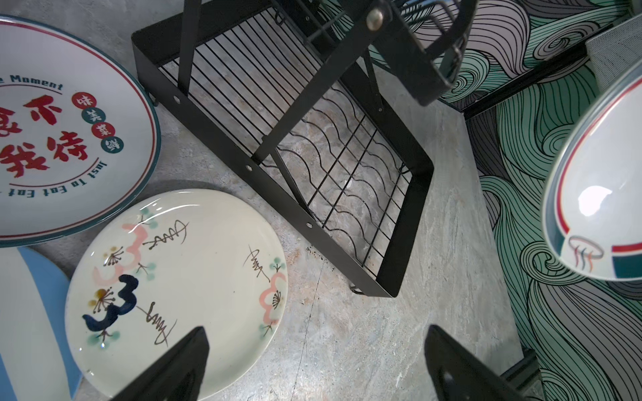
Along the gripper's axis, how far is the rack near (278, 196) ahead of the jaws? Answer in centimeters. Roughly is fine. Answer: It's 19 centimeters.
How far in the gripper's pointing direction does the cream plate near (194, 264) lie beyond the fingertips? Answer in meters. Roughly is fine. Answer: About 0.14 meters along the axis.
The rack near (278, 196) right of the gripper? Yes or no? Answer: no
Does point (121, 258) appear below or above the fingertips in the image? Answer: Point (121, 258) appears above the fingertips in the image.
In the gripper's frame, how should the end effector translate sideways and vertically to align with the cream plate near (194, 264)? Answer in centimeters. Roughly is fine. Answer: Shift 14 centimeters to the left and 8 centimeters down.
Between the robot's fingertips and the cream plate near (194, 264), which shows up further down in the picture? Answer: In the picture, the robot's fingertips appear further down.
